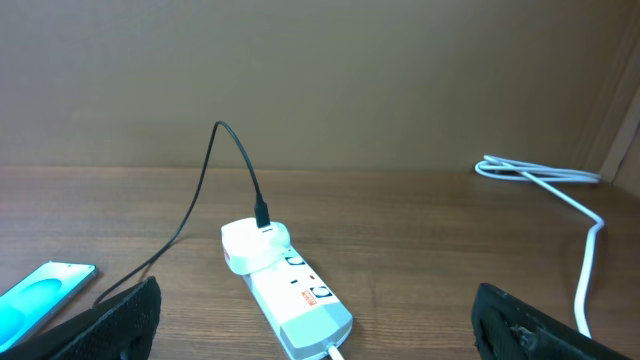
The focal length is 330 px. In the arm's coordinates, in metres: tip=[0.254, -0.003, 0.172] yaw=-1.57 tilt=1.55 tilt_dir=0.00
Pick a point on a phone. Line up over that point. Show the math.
Phone: at (32, 301)
Spot straight below the gripper: below the image
Error right in the image ≈ -0.282 m
Error up in the image ≈ 0.165 m
Image right, in the arm's axes = (cos(yaw), sin(yaw)) = (cos(-1.57), sin(-1.57)) = (0.001, -1.000)
Image up, in the arm's axes = (-sin(yaw), cos(yaw)) = (1.000, 0.001)
Move = error right · image right + error up · image up = -0.282 · (0.001, -1.000) + 0.165 · (1.000, 0.001) = (0.165, 0.282) m
Goal = tip + move = (0.254, -0.003) + (0.165, 0.282) = (0.419, 0.279) m
Distance to move = √(0.165² + 0.282²) = 0.327 m
Lined up before moving (within 0.02 m)? 0.327 ≥ 0.02, so no
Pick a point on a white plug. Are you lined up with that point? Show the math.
White plug: at (256, 245)
Spot straight below the gripper: below the image
Error right in the image ≈ -0.060 m
Error up in the image ≈ 0.199 m
Image right, in the arm's axes = (cos(yaw), sin(yaw)) = (cos(-1.57), sin(-1.57)) = (0.001, -1.000)
Image up, in the arm's axes = (-sin(yaw), cos(yaw)) = (1.000, 0.001)
Move = error right · image right + error up · image up = -0.060 · (0.001, -1.000) + 0.199 · (1.000, 0.001) = (0.199, 0.060) m
Goal = tip + move = (0.254, -0.003) + (0.199, 0.060) = (0.453, 0.057) m
Distance to move = √(0.199² + 0.060²) = 0.208 m
Lined up (within 0.02 m)? 0.208 ≥ 0.02, so no
